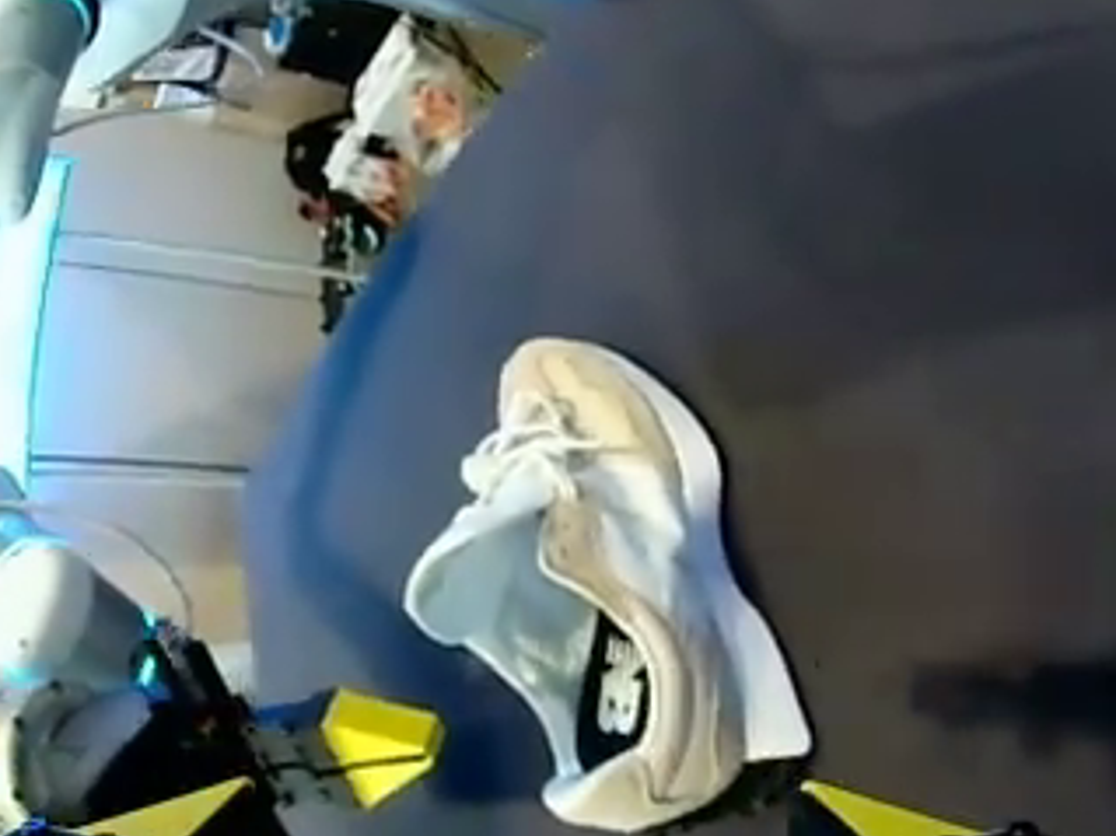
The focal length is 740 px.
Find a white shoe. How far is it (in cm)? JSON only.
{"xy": [578, 571], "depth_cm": 31.6}
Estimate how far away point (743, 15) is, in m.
0.360
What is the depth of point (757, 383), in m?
0.363
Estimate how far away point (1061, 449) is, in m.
0.235
